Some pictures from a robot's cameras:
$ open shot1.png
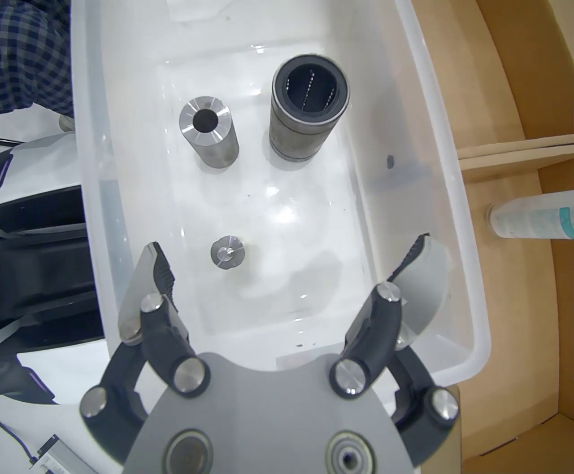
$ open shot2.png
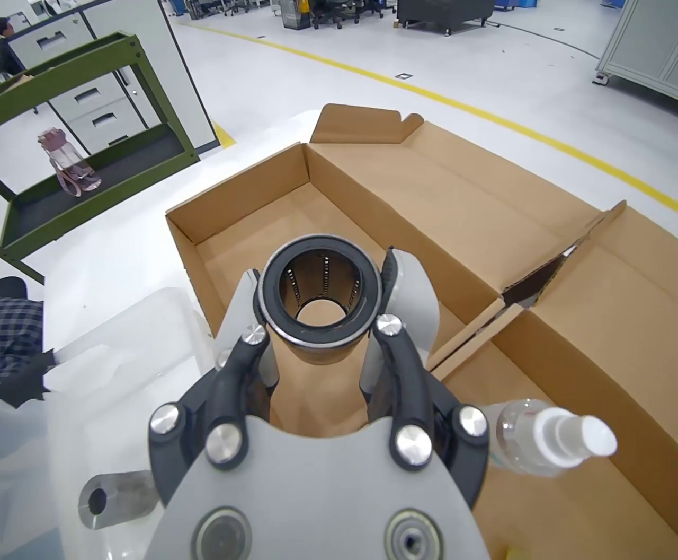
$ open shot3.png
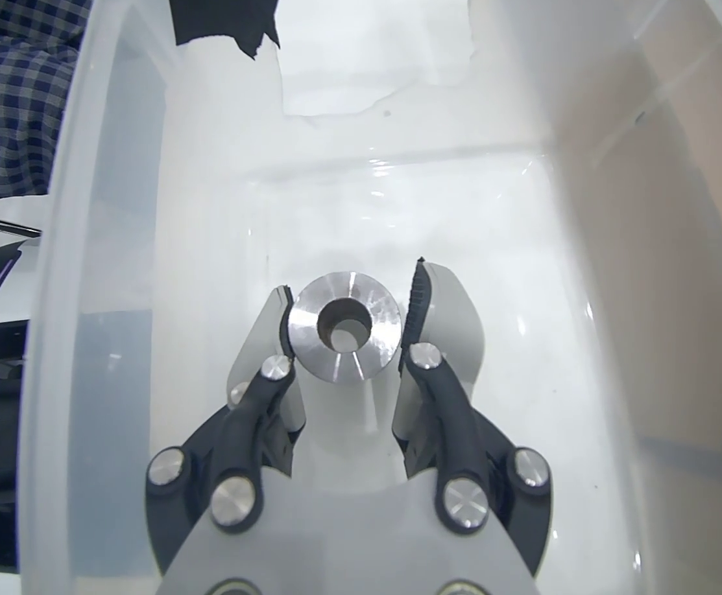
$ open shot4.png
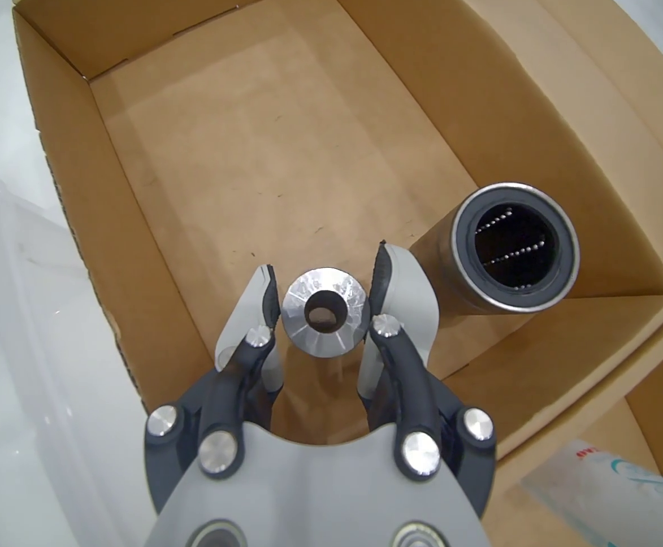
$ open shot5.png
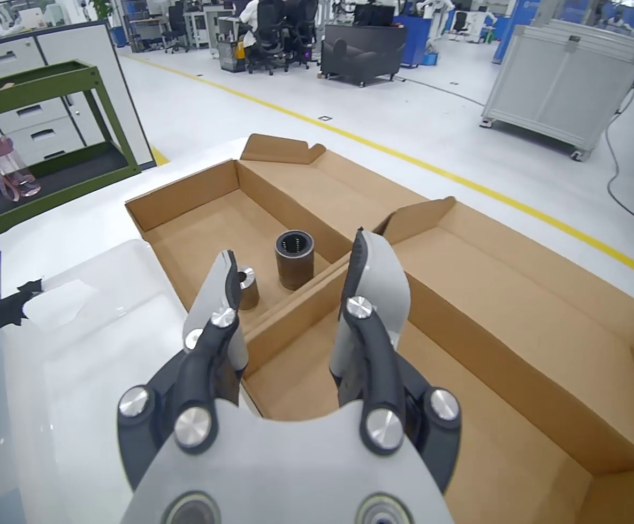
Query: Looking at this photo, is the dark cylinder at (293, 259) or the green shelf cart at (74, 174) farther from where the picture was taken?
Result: the green shelf cart
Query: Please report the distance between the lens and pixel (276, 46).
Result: 350.4 centimetres
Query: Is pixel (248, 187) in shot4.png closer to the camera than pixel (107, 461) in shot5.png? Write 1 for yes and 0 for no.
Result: 1
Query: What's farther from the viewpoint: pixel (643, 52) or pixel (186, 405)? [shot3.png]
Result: pixel (186, 405)
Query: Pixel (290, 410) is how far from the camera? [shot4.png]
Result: 15.4 centimetres
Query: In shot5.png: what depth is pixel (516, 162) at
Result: 204.9 centimetres
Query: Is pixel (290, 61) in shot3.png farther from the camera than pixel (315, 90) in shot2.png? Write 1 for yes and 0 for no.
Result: 0
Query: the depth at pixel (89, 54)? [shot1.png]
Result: 10.9 centimetres
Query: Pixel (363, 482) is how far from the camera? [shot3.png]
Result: 14.2 centimetres
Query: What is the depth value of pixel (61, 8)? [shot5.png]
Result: 362.4 centimetres
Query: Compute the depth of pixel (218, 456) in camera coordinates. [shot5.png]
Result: 5.3 centimetres
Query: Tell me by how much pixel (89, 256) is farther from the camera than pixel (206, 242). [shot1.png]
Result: 27.4 centimetres
